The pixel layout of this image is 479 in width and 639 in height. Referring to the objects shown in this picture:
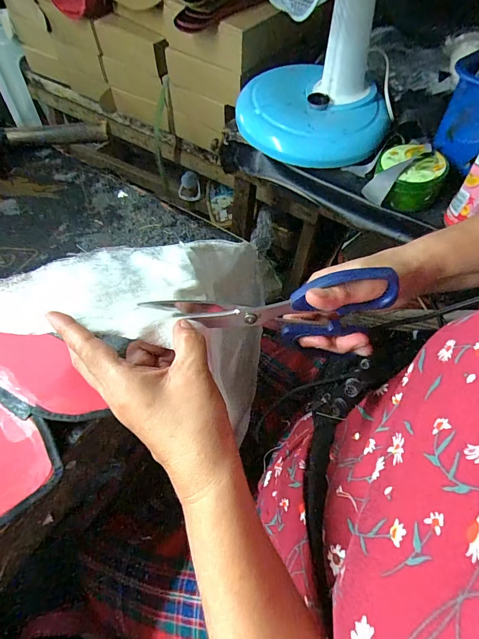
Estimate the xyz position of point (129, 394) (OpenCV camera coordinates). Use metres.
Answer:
(-0.066, 0.045, 0.211)

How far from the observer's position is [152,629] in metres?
0.37

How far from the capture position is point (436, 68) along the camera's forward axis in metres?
0.68

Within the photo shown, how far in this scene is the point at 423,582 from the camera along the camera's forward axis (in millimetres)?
151

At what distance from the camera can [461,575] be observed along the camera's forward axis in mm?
140

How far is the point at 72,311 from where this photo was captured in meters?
0.26

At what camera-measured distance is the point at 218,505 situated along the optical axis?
0.20 meters

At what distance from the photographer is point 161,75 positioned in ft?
2.90

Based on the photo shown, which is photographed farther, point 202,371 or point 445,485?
point 202,371

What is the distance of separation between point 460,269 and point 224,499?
0.26 meters

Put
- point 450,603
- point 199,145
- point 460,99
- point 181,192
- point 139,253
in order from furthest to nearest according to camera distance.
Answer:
point 181,192
point 199,145
point 460,99
point 139,253
point 450,603

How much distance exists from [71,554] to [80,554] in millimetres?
18

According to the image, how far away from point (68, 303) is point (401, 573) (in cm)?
26.2

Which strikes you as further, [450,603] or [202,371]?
[202,371]

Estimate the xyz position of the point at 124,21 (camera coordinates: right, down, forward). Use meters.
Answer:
(-0.292, -0.757, 0.897)

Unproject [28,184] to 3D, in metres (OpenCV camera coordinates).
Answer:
(-0.284, -0.181, 0.475)

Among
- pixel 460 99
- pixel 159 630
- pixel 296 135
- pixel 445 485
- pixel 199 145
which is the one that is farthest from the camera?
pixel 199 145

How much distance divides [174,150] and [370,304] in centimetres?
99.0

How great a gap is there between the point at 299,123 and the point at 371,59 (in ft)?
0.68

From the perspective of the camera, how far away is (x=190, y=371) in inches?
8.76

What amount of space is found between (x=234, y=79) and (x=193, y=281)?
0.71 m

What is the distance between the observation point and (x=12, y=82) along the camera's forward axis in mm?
1285
